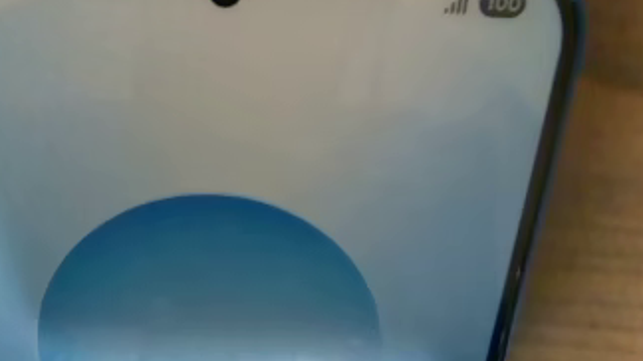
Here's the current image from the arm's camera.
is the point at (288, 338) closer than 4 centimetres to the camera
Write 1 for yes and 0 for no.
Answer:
0
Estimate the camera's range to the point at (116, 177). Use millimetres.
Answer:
roughly 70 millimetres
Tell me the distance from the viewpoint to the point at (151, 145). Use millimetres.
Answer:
roughly 70 millimetres
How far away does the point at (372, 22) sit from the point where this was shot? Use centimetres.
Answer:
roughly 6.9 centimetres
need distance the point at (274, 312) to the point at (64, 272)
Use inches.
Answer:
roughly 1.0 inches
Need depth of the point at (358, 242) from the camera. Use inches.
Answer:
roughly 3.0 inches
